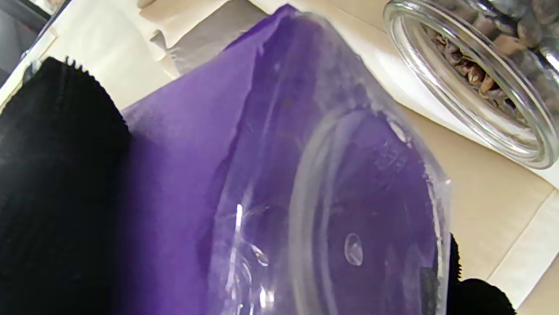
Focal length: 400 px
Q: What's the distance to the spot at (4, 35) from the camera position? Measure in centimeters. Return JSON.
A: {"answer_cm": 375.6}
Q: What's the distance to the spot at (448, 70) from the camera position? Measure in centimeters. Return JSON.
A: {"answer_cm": 20.8}
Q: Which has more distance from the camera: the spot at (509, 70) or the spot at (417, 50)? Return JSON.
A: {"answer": "spot at (417, 50)"}
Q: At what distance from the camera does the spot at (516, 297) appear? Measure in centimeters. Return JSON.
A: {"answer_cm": 36.7}
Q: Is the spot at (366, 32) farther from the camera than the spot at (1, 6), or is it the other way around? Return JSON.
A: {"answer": "spot at (1, 6)"}
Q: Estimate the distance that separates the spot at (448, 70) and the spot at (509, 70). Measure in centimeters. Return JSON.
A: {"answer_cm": 7.1}
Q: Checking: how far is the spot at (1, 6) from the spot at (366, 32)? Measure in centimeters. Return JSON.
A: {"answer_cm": 421.7}
